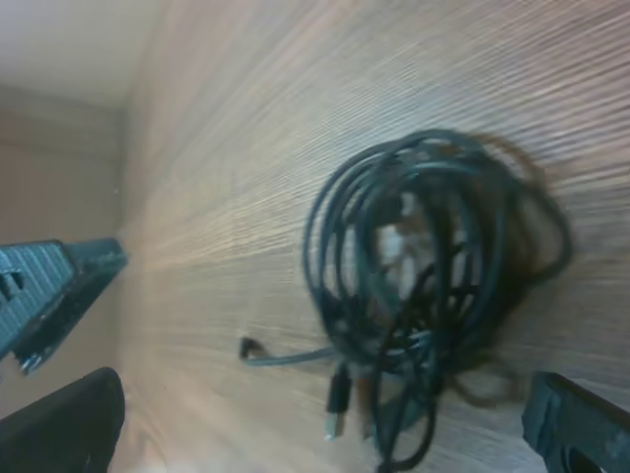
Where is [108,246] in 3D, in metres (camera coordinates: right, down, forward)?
(-0.108, 0.005, 0.227)

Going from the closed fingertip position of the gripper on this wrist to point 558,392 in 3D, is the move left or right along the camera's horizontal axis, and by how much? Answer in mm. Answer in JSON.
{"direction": "right", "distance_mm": 45}

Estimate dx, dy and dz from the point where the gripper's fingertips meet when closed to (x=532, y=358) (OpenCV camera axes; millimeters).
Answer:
(70, 6, 46)

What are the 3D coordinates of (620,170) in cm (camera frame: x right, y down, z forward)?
(9.0, -2.0, 12.1)

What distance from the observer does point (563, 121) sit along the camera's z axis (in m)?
0.136

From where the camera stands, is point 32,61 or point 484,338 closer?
point 484,338

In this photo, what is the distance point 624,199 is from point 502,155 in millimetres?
45

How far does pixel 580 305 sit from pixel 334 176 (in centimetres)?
14.5

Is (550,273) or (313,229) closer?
(550,273)

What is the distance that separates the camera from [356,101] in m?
0.231

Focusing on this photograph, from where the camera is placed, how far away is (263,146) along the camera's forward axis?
1.072 ft

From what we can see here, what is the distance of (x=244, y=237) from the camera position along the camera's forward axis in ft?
1.137

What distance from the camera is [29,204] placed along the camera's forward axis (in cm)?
84.9

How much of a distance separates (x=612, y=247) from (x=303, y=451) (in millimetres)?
208

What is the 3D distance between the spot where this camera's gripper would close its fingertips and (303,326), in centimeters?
17.1

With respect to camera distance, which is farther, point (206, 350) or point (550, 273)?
point (206, 350)

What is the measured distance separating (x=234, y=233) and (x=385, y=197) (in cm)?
20.6

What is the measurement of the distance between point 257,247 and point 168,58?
15.88 inches

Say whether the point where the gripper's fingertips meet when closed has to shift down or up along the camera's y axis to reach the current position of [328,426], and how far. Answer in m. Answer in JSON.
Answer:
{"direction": "down", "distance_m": 0.070}

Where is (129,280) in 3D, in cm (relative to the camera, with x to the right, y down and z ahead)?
(-32.4, 7.7, 75.4)

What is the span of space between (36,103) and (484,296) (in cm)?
99.4

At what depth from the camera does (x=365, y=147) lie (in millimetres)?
222

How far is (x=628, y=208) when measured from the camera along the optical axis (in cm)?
11.9

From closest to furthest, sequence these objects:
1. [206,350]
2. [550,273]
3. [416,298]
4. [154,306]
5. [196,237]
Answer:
1. [550,273]
2. [416,298]
3. [206,350]
4. [196,237]
5. [154,306]

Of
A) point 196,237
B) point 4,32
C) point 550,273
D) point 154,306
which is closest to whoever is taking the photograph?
point 550,273

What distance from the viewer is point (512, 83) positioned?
152 millimetres

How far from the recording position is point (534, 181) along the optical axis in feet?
0.470
